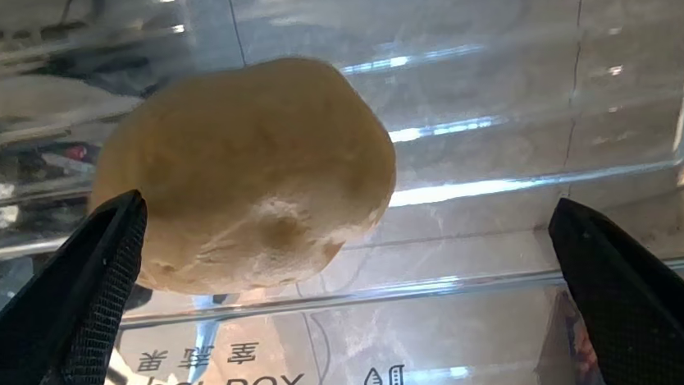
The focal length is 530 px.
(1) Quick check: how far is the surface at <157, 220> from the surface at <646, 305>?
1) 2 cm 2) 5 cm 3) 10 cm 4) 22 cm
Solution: 3
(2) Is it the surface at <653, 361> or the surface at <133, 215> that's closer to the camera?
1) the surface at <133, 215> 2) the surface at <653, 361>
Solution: 2
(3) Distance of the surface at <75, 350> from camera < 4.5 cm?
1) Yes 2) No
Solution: 2
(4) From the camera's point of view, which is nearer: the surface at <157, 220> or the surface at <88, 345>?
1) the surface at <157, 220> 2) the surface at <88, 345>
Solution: 2
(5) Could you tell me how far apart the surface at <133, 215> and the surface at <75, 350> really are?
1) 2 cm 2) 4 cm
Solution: 2
